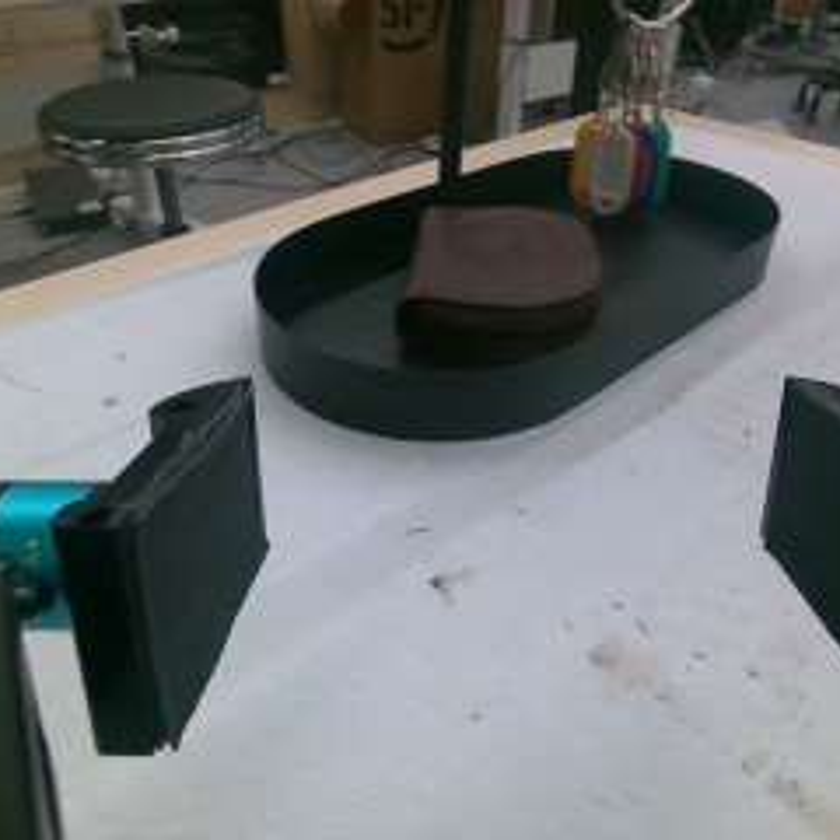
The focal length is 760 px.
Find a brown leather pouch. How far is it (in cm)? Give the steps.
Position in the image: (505, 264)
Endpoints: (410, 268), (597, 295)
Size in the image = sqrt((597 - 410)**2 + (295 - 268)**2) = 189 px
True size ~ 8.1 cm
Distance from the camera = focal length * true size / size in the image = 760 * 8.1 / 189 = 32.6 cm
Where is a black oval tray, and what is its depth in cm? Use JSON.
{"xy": [680, 253], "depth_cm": 41.5}
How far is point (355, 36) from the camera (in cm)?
248.0
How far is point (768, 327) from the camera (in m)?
0.35
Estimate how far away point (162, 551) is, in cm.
7.5
